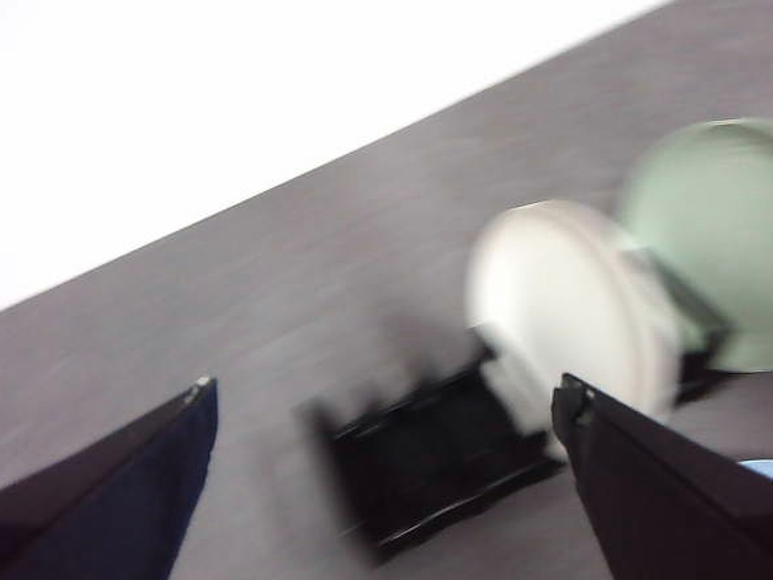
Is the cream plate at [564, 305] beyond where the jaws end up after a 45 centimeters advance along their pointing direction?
No
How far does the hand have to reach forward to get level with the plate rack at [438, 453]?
30.9 centimeters
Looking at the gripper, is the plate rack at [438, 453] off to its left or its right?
Right
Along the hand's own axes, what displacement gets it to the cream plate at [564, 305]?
14.2 centimeters to the right; 12.2 centimeters down; 33.0 centimeters forward
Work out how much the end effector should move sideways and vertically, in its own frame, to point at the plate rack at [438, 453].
4.2 centimeters to the right; 24.8 centimeters down
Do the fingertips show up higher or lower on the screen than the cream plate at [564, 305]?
Lower
